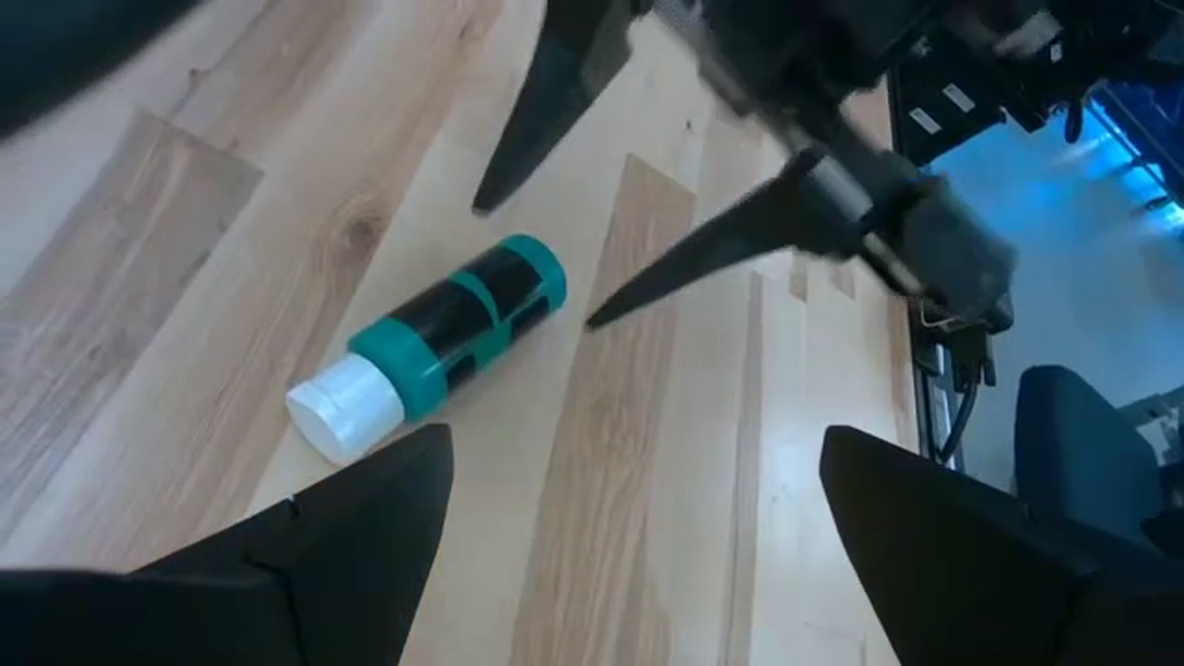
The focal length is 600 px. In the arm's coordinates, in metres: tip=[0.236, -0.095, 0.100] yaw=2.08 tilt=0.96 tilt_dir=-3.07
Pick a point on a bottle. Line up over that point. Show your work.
Bottle: pixel (430, 345)
Going straight down, the gripper lands at: (447, 535)
Gap right in the picture ~ -0.021 m
Gap up in the picture ~ 0.050 m
Picture right, in the arm's axes = (cos(yaw), sin(yaw)) = (cos(2.08), sin(2.08)) = (-0.487, 0.873)
Picture up, in the arm's axes = (-sin(yaw), cos(yaw)) = (-0.873, -0.487)
Move = gap right * picture right + gap up * picture up = -0.021 * (-0.487, 0.873) + 0.050 * (-0.873, -0.487) = (-0.033, -0.043) m
Target = tip + move = (0.236, -0.095) + (-0.033, -0.043) = (0.203, -0.138) m
Length of the move = sqrt((-0.033)**2 + (-0.043)**2) = 0.054 m
Lined up to begin with (within 0.02 m)? 0.054 >= 0.02, so no
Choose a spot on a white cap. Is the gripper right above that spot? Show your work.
White cap: pixel (343, 406)
Going straight down, the gripper lands at: (447, 535)
Gap right in the picture ~ -0.042 m
Gap up in the picture ~ 0.027 m
Picture right, in the arm's axes = (cos(yaw), sin(yaw)) = (cos(2.08), sin(2.08)) = (-0.487, 0.873)
Picture up, in the arm's axes = (-sin(yaw), cos(yaw)) = (-0.873, -0.487)
Move = gap right * picture right + gap up * picture up = -0.042 * (-0.487, 0.873) + 0.027 * (-0.873, -0.487) = (-0.003, -0.050) m
Target = tip + move = (0.236, -0.095) + (-0.003, -0.050) = (0.233, -0.145) m
Length of the move = sqrt((-0.003)**2 + (-0.050)**2) = 0.050 m
Lined up (within 0.02 m)? 0.050 >= 0.02, so no
